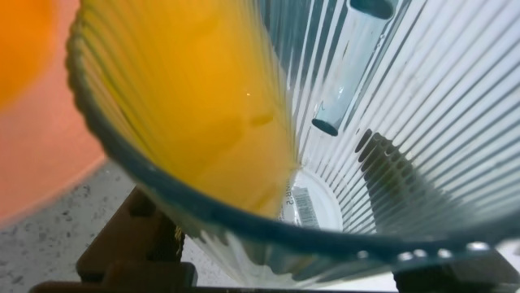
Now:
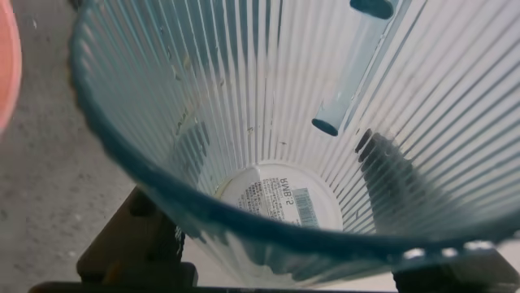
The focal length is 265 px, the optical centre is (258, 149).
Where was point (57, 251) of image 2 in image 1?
hidden
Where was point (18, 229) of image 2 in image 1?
[96, 207]
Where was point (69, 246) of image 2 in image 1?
hidden
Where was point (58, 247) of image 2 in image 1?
hidden
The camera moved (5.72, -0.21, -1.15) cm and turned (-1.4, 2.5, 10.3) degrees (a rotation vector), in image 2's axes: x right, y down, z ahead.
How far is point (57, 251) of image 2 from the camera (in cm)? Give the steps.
Match in image 1: hidden, so can't triangulate
Depth by eye: about 19.1 cm
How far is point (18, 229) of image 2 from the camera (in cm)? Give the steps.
Match in image 1: (96, 207)
Lens distortion: small
With the camera's turn undone = (96, 207) rotated by (1.4, -2.5, -10.3) degrees = (94, 231)
Disparity in x = 94 - 18 = 76 px
Pixels from centre = 94 - 258 = -164 px
Depth = (focal length * move right - pixels from centre * move ahead) / disparity = (265 * 5.72 - (-164) * (-1.15)) / 76 = (1515.8 - 188.6) / 76 = 1327.2 / 76 = 17.5 cm
